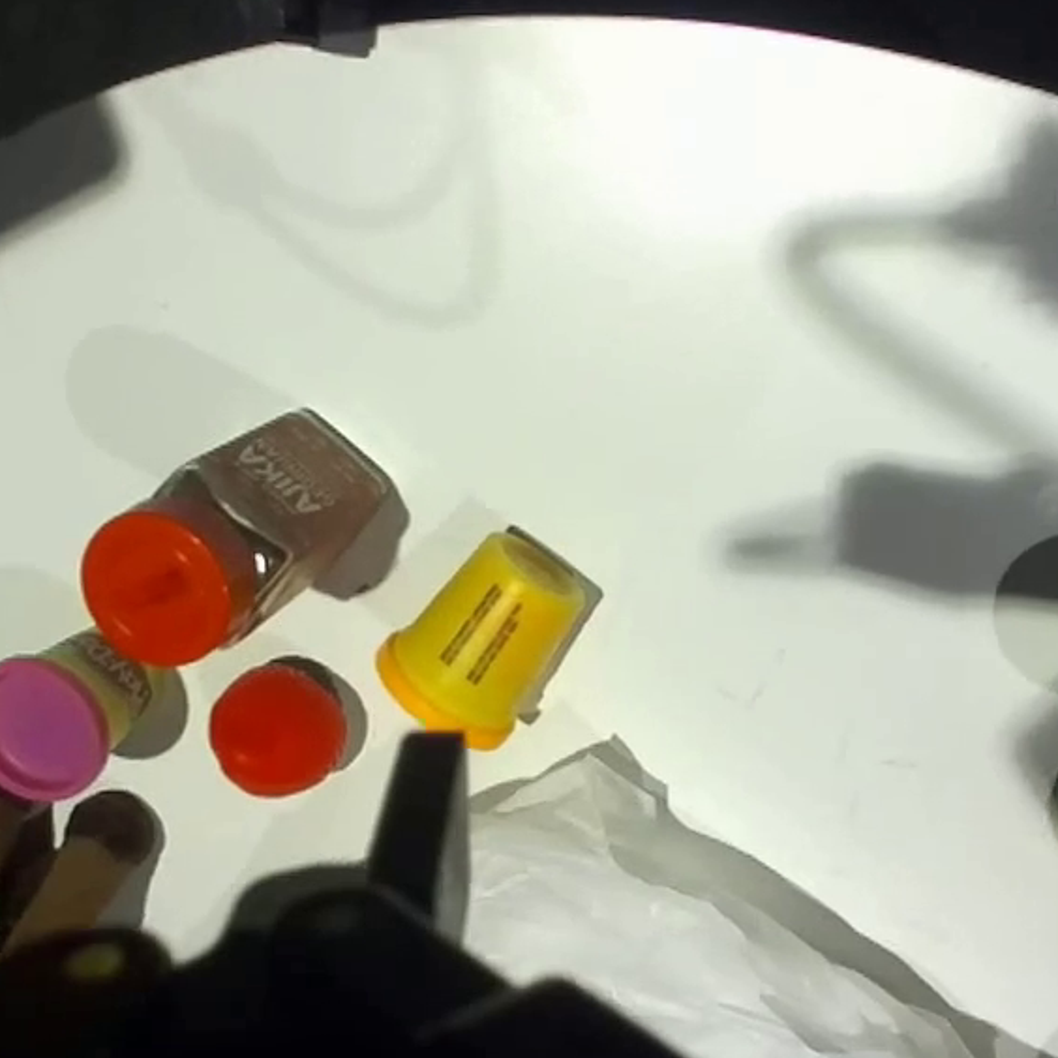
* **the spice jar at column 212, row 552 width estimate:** 47 mm
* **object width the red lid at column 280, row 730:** 44 mm
